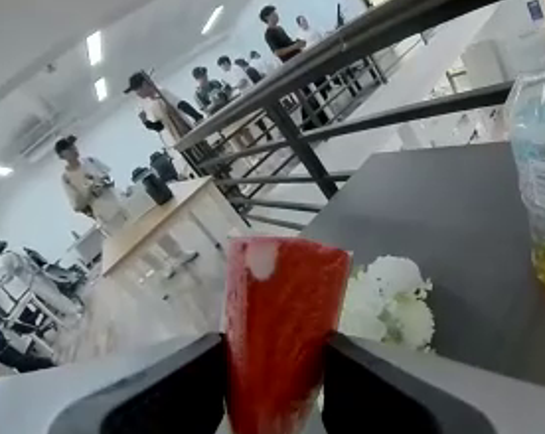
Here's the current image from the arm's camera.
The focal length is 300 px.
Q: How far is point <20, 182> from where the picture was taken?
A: It's roughly 5350 millimetres from the lens.
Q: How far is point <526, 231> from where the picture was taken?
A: It's roughly 275 millimetres from the lens.
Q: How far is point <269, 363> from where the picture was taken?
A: It's roughly 81 millimetres from the lens.
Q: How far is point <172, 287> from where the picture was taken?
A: It's roughly 3042 millimetres from the lens.
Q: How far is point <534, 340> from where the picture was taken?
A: It's roughly 198 millimetres from the lens.
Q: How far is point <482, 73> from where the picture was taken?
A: It's roughly 5511 millimetres from the lens.
